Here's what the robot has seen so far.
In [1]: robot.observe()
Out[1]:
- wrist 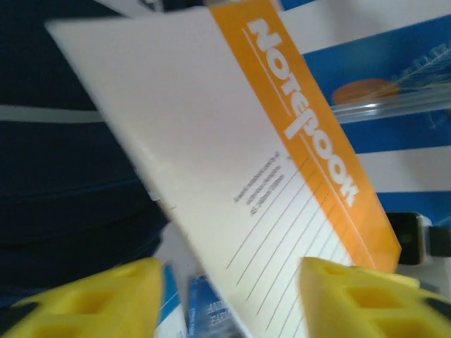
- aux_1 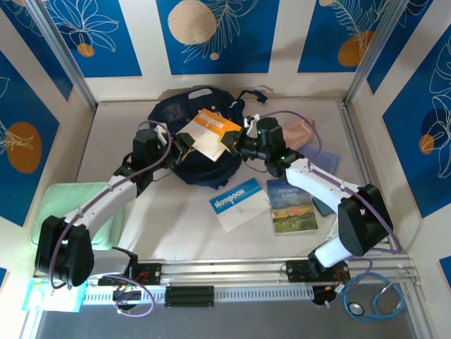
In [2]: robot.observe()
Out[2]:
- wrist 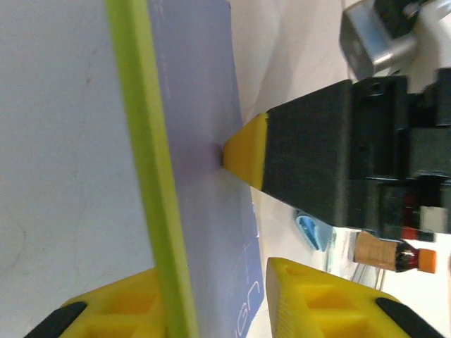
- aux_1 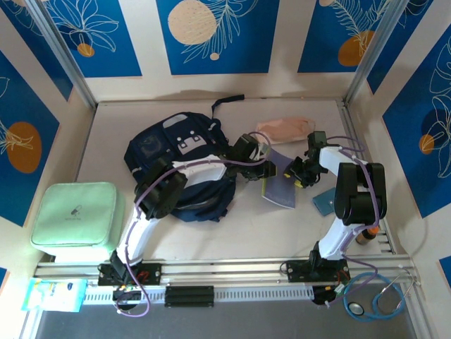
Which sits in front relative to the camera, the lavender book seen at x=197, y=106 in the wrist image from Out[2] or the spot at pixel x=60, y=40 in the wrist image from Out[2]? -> the spot at pixel x=60, y=40 in the wrist image from Out[2]
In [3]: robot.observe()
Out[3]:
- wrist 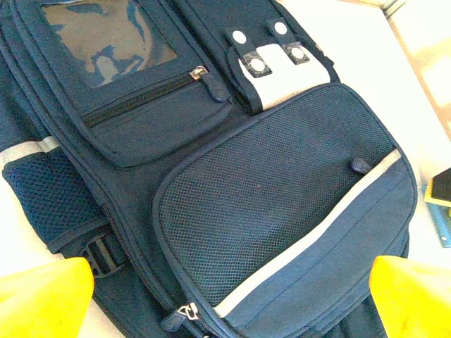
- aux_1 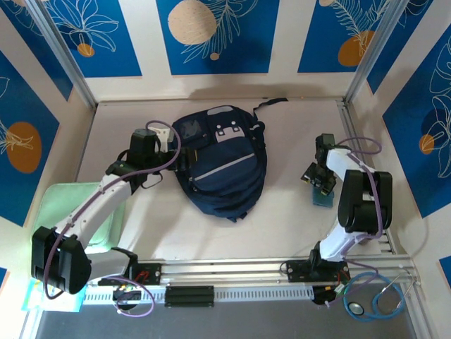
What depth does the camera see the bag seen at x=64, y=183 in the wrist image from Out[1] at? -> 0.196 m
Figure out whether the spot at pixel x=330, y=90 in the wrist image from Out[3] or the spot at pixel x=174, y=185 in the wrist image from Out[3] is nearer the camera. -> the spot at pixel x=174, y=185 in the wrist image from Out[3]
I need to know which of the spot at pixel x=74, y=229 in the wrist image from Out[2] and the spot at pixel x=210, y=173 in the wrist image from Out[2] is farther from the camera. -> the spot at pixel x=210, y=173 in the wrist image from Out[2]
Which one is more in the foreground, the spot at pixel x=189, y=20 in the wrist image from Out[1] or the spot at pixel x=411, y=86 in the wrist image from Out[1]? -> the spot at pixel x=189, y=20 in the wrist image from Out[1]
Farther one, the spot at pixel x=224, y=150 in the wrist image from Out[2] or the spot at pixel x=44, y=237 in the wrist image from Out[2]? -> the spot at pixel x=224, y=150 in the wrist image from Out[2]
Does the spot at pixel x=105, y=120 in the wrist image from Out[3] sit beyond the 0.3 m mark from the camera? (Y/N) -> N
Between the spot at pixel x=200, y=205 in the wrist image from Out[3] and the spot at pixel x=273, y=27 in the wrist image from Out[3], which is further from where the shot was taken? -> the spot at pixel x=273, y=27 in the wrist image from Out[3]
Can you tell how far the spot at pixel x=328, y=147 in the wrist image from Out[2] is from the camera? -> 0.107 m
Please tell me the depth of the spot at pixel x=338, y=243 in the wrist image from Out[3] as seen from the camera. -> 0.231 m
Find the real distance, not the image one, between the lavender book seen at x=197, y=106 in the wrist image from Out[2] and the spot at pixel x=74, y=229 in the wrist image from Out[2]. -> 0.079 m
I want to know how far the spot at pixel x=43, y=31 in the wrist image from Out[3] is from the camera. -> 0.204 m
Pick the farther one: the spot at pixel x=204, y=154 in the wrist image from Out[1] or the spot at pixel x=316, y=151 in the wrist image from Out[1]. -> the spot at pixel x=316, y=151 in the wrist image from Out[1]
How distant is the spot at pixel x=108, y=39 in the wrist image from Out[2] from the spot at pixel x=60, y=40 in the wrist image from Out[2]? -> 0.019 m
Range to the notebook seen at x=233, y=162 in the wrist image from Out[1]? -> 0.121 m
